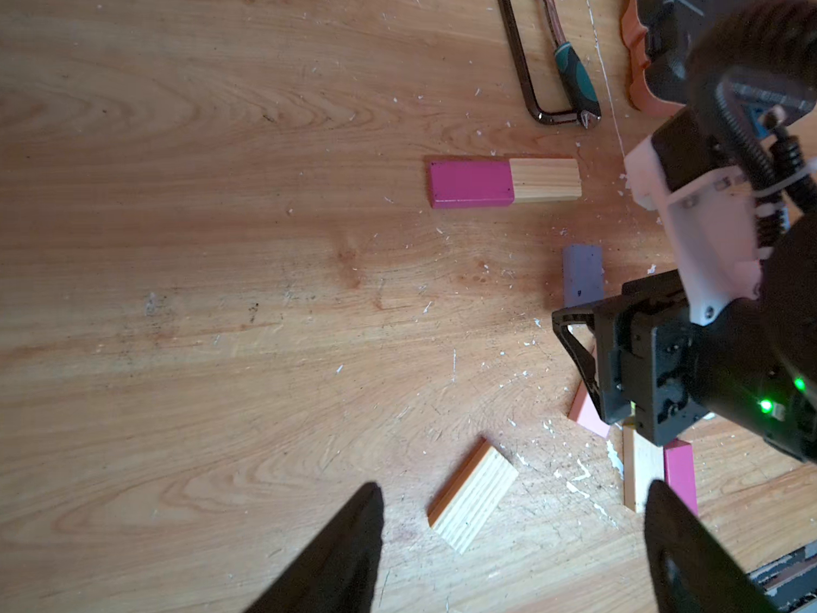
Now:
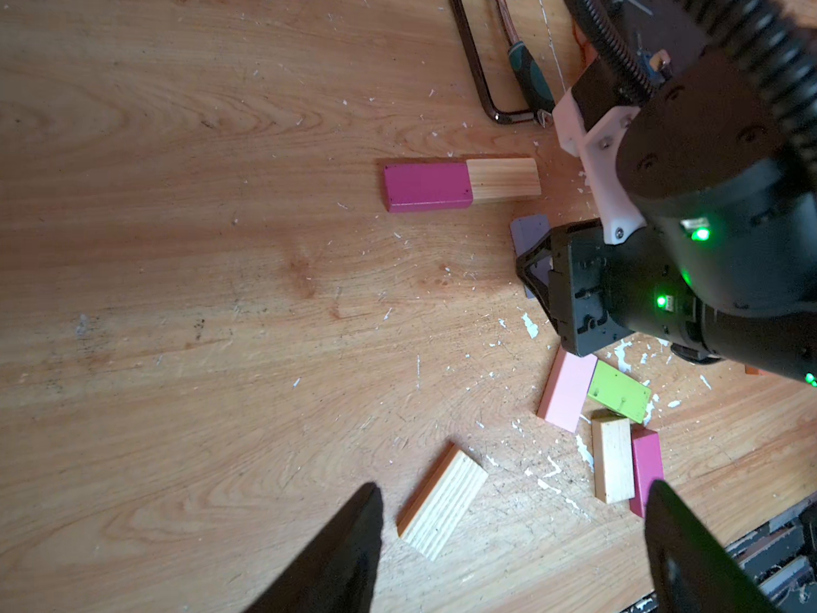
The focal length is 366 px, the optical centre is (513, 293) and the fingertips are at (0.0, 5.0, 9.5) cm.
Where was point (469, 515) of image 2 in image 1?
[498, 512]
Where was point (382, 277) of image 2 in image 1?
[423, 271]
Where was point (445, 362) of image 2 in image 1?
[480, 358]
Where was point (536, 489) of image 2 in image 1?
[564, 491]
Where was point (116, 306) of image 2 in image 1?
[181, 287]
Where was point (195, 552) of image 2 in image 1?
[242, 524]
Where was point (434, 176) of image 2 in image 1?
[478, 174]
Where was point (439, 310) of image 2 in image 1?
[476, 306]
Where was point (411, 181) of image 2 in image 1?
[455, 179]
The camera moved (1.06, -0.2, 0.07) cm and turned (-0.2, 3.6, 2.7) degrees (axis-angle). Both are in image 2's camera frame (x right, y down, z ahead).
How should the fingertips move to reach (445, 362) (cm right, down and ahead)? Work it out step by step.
Same point in image 1: (480, 358)
Lens distortion: small
Corrected for the turn = (480, 358) rotated by (0.2, -3.6, -2.7) degrees = (460, 359)
Shift in x = 460 - 445 = 15 px
Pixels from centre = 460 - 513 = -53 px
Depth = (focal length · move right - pixels from centre · move ahead) / shift = (366 · 1.06 - (-53) · 0.07) / 15 = (387.96 - (-3.71)) / 15 = 391.67 / 15 = 26.1 cm
Right of the camera ≈ -4.8 cm
Down from the camera ≈ 4.6 cm
From the fingertips = (right, down, depth) - fingertips = (-4.8, 4.6, 26.1) - (0.0, 5.0, 9.5) = (-4.8, -0.4, 16.6) cm
Between the fingers? no
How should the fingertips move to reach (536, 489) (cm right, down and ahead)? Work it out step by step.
Same point in image 1: (564, 491)
Lens distortion: small
Corrected for the turn = (564, 491) rotated by (0.2, -3.6, -2.7) degrees = (550, 486)
Shift in x = 550 - 536 = 14 px
Pixels from centre = 550 - 513 = 37 px
Depth = (focal length · move right - pixels from centre · move ahead) / shift = (366 · 1.06 - 37 · 0.07) / 14 = (387.96 - 2.59) / 14 = 385.37 / 14 = 27.5 cm
Right of the camera ≈ 1.7 cm
Down from the camera ≈ 13.8 cm
From the fingertips = (right, down, depth) - fingertips = (1.7, 13.8, 27.5) - (0.0, 5.0, 9.5) = (1.7, 8.8, 18.0) cm
Between the fingers? no
